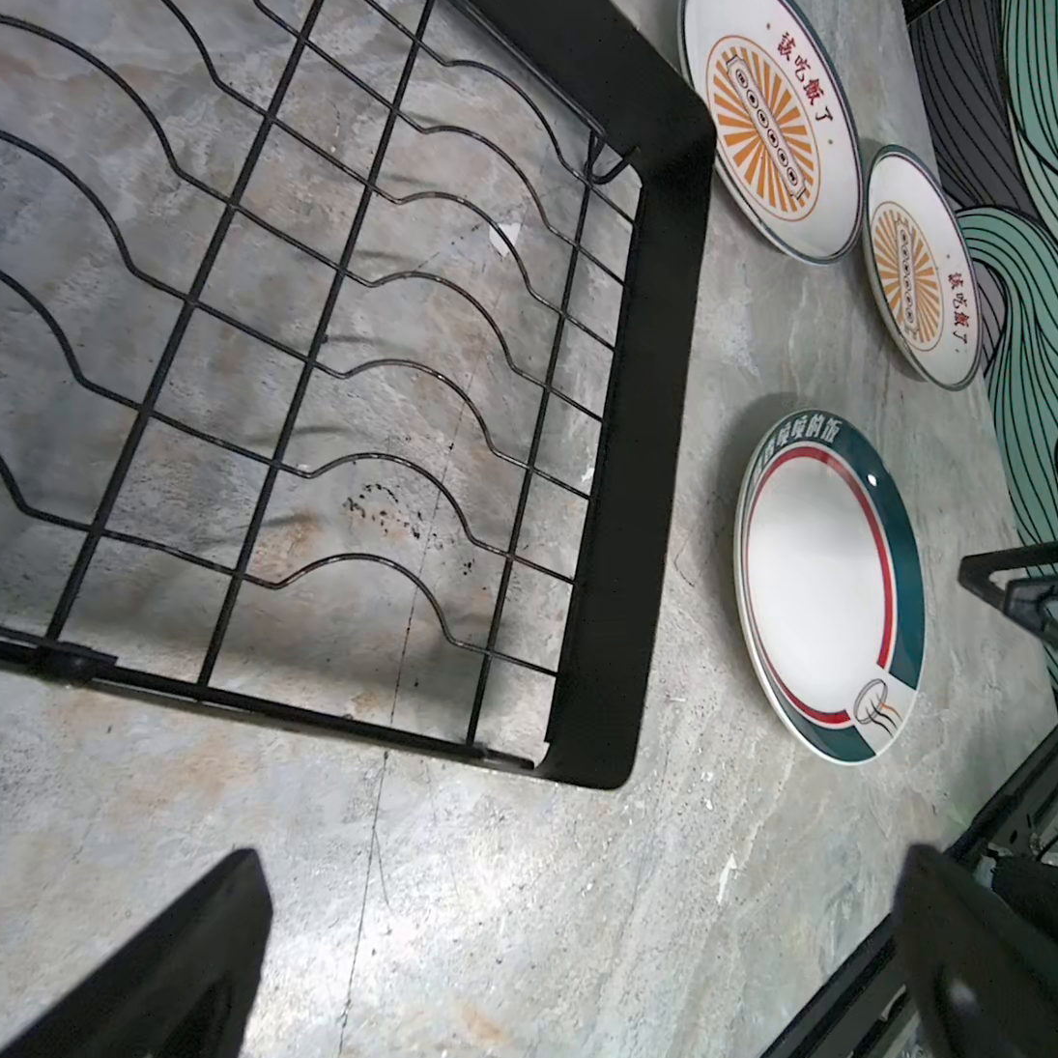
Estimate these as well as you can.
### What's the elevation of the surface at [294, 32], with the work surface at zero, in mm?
17

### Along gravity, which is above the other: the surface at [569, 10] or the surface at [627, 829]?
surface at [569, 10]

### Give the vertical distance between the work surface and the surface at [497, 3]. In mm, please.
39

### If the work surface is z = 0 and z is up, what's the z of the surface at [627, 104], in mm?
47

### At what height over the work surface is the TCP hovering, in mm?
159

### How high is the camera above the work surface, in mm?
240

